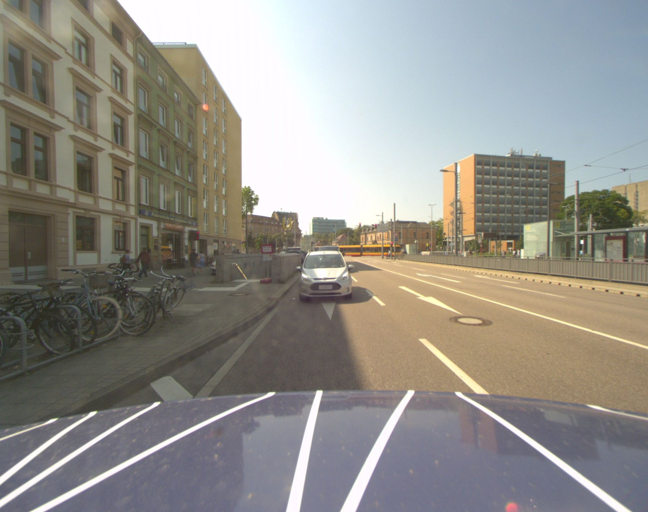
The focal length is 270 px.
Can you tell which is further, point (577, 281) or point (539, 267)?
point (539, 267)

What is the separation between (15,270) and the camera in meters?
11.5

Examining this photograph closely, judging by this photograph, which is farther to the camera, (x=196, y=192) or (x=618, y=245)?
(x=196, y=192)

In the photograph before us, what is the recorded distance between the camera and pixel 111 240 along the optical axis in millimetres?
16573

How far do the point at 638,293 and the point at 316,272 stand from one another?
11356mm

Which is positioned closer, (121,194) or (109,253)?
(109,253)

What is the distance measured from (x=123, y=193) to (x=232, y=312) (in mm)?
16217

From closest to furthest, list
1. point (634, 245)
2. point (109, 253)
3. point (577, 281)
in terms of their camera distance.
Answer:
point (577, 281) → point (109, 253) → point (634, 245)

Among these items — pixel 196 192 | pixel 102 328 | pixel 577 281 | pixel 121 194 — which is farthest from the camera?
pixel 196 192

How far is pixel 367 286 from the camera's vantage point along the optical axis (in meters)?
12.1

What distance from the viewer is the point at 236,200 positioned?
132ft

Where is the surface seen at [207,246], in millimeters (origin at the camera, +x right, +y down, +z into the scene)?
(-13250, -1106, 30342)

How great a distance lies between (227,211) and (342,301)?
31.9 m

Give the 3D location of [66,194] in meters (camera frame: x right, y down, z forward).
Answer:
(-13.07, -3.10, 13.49)

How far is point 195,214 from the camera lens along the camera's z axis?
27520 mm

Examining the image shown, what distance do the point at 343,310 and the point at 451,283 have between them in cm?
773

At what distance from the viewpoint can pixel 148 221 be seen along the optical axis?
20143mm

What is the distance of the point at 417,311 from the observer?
7108 mm

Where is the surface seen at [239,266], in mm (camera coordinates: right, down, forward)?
(-4626, 589, 14684)

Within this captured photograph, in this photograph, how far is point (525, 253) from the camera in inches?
1183

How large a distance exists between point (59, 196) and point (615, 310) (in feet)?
72.5

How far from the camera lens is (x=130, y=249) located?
1830 centimetres

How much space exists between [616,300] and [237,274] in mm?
15108
